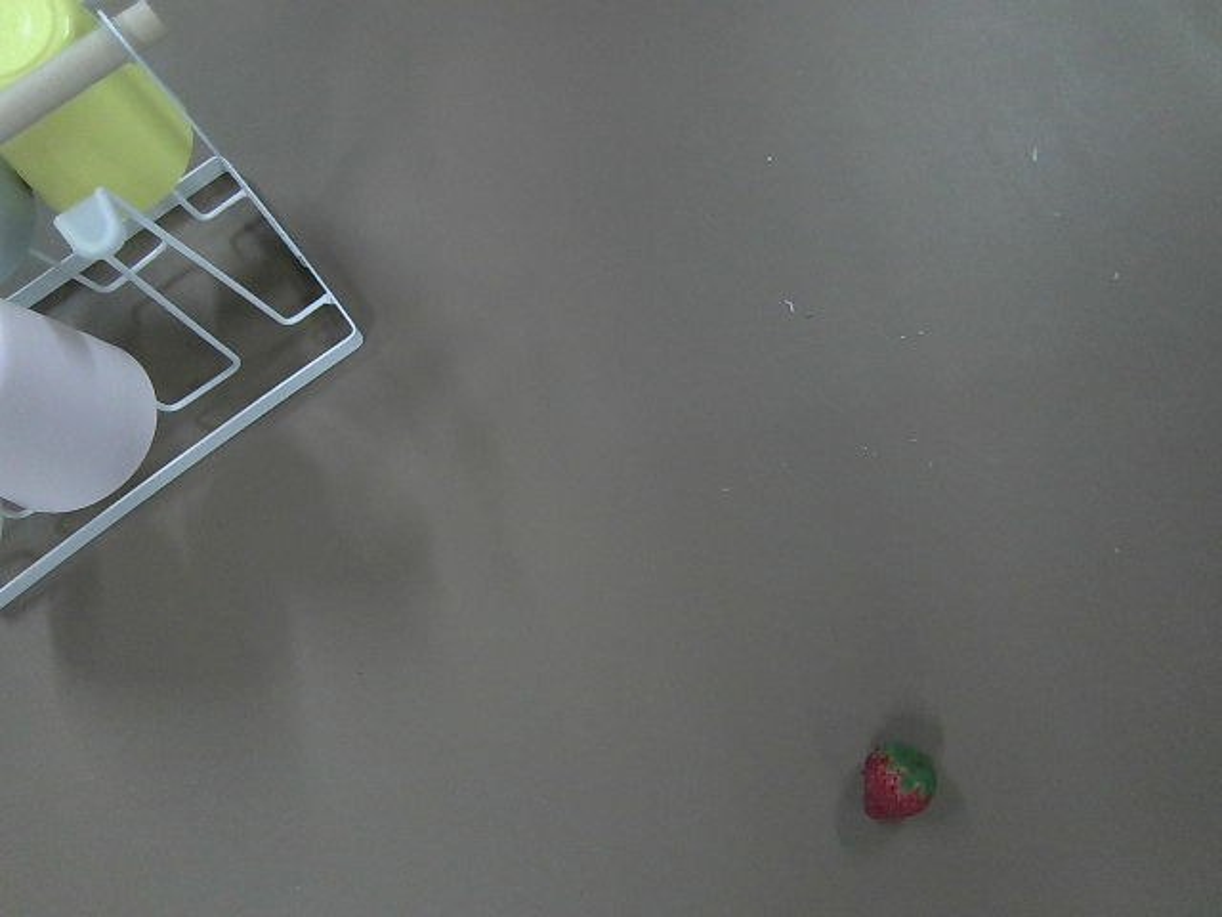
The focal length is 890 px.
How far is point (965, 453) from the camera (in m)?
0.450
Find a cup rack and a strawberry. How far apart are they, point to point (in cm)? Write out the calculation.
Cup rack: at (180, 285), depth ≈ 47.2 cm
Strawberry: at (898, 774), depth ≈ 39.0 cm
Gap in the image plane ≈ 42.4 cm
Depth gap = 47.2 − 39.0 = 8.2 cm
Straight-line distance = √(gap in the image plane² + depth gap²) = √(42.4² + 8.2²) = 43.2 cm
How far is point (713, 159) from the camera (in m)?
0.488
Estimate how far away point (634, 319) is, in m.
0.467
